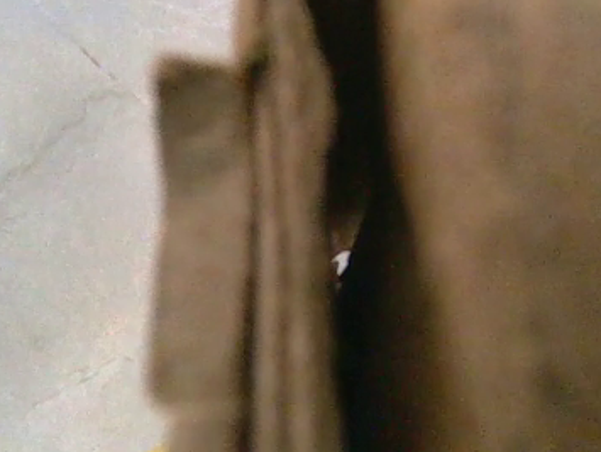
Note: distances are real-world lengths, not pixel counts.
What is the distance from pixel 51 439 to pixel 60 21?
144 millimetres

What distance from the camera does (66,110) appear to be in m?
0.232

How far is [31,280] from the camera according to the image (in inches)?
8.95

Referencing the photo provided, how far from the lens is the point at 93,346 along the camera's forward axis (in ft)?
0.818

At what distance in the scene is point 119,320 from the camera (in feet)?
0.846

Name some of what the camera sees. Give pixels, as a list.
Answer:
- box (564,241)

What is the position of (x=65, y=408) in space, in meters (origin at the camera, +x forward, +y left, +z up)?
(0.242, 0.082, -0.064)

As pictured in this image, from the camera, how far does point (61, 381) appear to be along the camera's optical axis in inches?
9.45

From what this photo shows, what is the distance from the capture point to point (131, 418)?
266 millimetres

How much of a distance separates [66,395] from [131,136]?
0.315 feet

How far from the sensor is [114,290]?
25.5 cm

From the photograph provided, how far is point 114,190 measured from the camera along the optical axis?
251mm

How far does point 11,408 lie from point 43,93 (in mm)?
104

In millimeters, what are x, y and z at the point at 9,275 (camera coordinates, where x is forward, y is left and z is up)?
(220, 94, -16)
